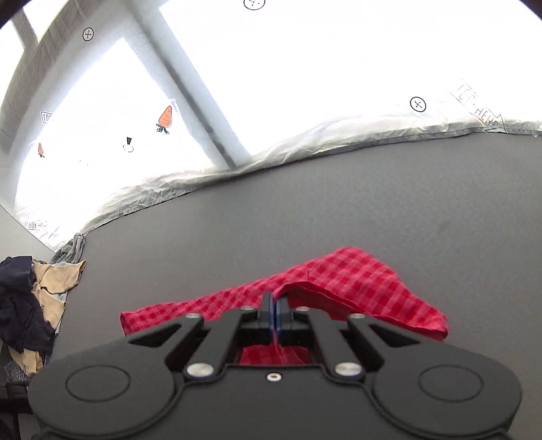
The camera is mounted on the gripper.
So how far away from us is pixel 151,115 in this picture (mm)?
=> I'd estimate 403 millimeters.
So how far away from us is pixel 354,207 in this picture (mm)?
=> I'd estimate 337 millimeters.
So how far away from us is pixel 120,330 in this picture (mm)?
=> I'd estimate 367 millimeters.
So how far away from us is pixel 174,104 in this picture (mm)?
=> I'd estimate 380 millimeters.
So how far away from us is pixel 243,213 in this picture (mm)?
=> I'd estimate 420 millimeters.
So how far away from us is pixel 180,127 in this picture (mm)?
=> I'd estimate 425 millimeters.
